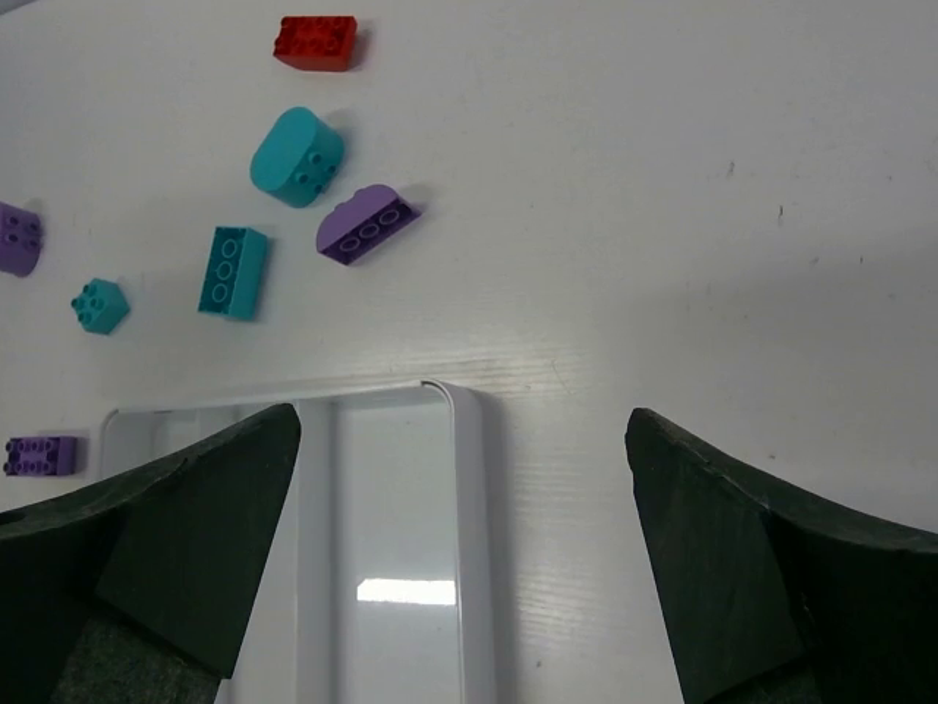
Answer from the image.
Direction to move the gripper sideways, away from the tray at pixel (373, 607): right.
Horizontal side of the red studded lego at pixel (311, 43) where the fingertips appear: right
The gripper lines up with the purple brick at pixel (362, 220) by moving to the left.
